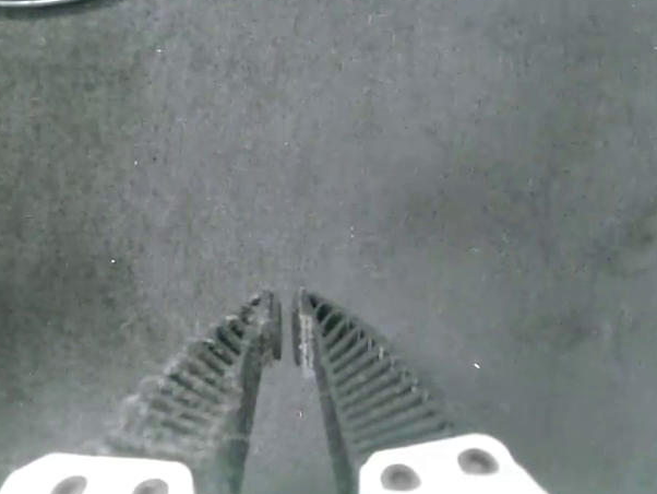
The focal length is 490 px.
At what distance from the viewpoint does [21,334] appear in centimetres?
18.8

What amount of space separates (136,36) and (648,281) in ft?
0.759

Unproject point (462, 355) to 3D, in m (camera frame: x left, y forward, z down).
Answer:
(-0.056, 0.211, 0.046)

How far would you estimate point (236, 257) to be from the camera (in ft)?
0.639

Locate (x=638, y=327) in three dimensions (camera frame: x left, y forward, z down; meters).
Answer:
(-0.135, 0.219, 0.035)

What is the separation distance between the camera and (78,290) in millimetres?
189

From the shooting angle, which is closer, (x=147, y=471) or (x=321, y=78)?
(x=147, y=471)

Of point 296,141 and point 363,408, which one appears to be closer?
point 363,408

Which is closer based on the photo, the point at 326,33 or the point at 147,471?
the point at 147,471

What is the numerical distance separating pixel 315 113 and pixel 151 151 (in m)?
0.065

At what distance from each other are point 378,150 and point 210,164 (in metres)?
0.066

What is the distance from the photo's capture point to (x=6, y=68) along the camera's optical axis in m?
0.177

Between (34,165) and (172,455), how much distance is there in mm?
147

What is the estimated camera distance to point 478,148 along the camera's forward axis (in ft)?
0.663

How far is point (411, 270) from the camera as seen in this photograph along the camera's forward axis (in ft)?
0.670

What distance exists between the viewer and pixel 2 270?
0.606ft

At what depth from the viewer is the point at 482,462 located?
79 mm

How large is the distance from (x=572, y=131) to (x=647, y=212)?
0.161ft

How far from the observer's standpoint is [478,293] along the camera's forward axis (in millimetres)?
209

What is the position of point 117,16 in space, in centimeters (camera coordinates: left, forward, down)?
(7.8, 18.0, -8.4)

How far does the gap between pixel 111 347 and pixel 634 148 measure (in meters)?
0.228
